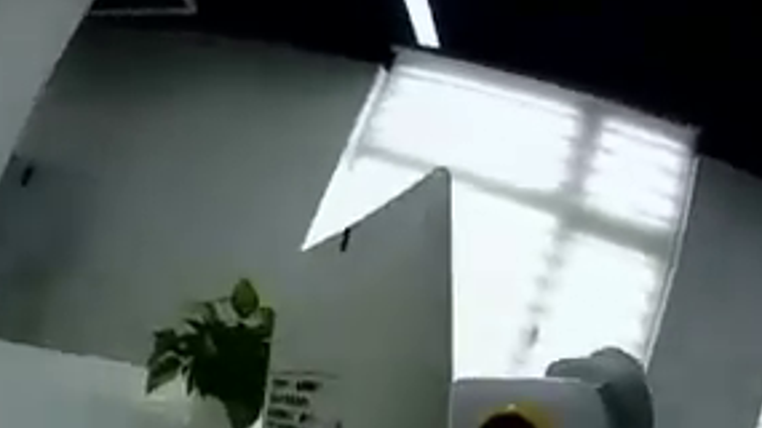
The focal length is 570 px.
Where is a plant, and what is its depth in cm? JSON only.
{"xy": [223, 343], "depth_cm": 117.2}
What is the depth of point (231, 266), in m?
2.868
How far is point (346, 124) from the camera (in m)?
2.935
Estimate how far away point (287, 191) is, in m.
2.906
